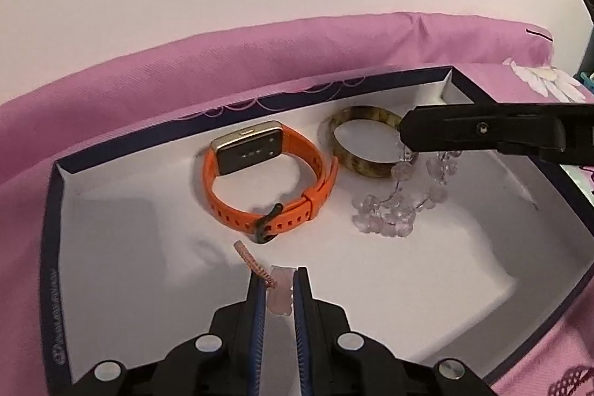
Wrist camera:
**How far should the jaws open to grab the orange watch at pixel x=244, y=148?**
6.6 centimetres.

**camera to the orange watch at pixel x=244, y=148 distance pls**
18.1 centimetres.

